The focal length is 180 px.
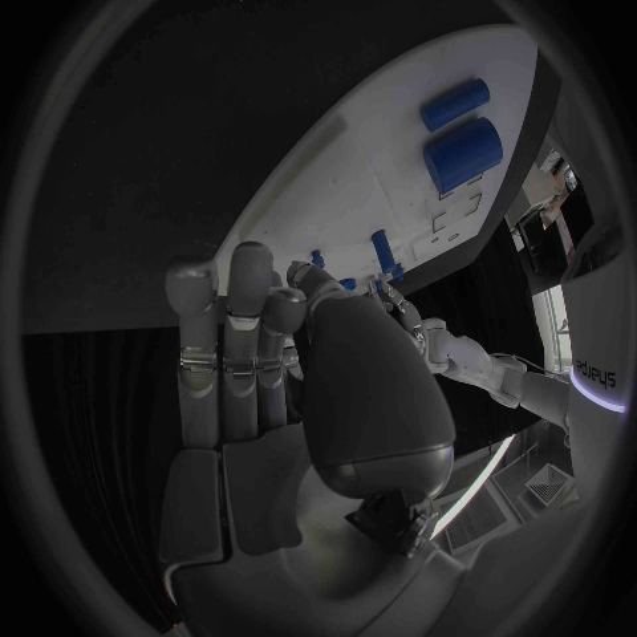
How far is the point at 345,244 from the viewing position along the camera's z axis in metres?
0.181

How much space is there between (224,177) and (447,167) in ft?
0.512

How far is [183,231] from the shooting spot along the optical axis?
0.119 metres

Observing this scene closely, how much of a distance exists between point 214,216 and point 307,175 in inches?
3.13

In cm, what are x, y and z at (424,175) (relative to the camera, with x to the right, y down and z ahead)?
(10.3, -10.7, 12.8)

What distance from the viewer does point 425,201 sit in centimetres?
16.2

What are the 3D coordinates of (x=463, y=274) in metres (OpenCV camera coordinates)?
(1.098, -0.256, 1.020)

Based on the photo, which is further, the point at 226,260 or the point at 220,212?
the point at 226,260

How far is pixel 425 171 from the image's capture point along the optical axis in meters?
0.124

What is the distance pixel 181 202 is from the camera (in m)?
0.097

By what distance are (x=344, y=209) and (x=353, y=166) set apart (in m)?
0.035

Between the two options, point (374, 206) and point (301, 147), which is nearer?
point (301, 147)

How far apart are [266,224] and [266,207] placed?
12 millimetres

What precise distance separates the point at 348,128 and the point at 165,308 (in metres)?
0.280

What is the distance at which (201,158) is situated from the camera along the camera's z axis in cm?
7.9

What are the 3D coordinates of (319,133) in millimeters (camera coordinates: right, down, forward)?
(3, -89, 85)

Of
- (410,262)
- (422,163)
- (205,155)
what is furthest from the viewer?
(410,262)

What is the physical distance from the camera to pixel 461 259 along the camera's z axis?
43.5 centimetres

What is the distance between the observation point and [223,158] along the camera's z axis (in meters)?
0.085

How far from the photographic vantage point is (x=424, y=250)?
0.911 feet

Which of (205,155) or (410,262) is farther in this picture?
(410,262)

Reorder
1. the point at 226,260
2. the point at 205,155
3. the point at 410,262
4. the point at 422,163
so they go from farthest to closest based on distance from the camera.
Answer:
the point at 410,262 → the point at 226,260 → the point at 422,163 → the point at 205,155

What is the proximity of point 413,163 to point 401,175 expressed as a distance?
0.014 meters
